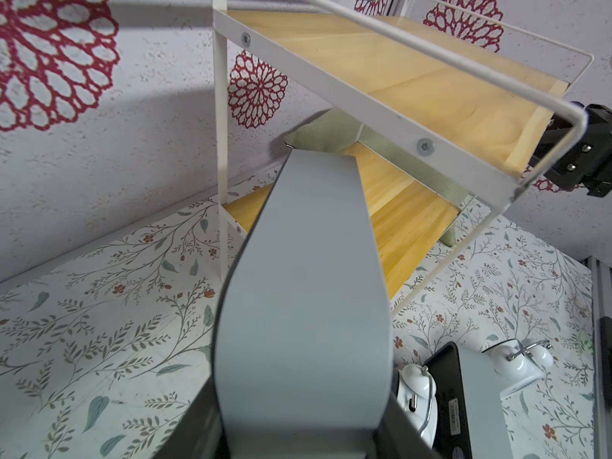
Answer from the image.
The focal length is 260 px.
**Question:** Which is farther out, pixel (231, 209) or pixel (401, 433)? Tell me briefly.
**Answer:** Looks like pixel (231, 209).

**Question:** How far into the scene is pixel (190, 439), counting from the camera? A rough figure will do. Tell me briefly.
**Answer:** The camera is 0.06 metres from pixel (190, 439).

**Question:** How much distance lies between pixel (176, 293) and pixel (401, 433), point to point? A rough figure will do. Tell me briefly.
**Answer:** roughly 0.39 metres

**Question:** What is the distance between the camera and pixel (238, 111)? A rough figure will do. Tell me briefly.
**Answer:** Somewhere near 0.49 metres.

**Question:** How far into the scene is pixel (176, 293), counting from the camera? A rough figure will do. Tell me briefly.
**Answer:** 0.38 metres.

**Question:** distance camera pixel (585, 438)
A rough figure will do. Tell me briefly.
**Answer:** I'd estimate 0.39 metres.

**Question:** need distance pixel (585, 438) to pixel (231, 209)
A rough figure will do. Tell me briefly.
**Answer:** Just about 0.58 metres.

**Question:** Distance between pixel (190, 439) and pixel (526, 394) please
A rough figure will do. Tell me briefly.
**Answer:** About 0.54 metres apart.

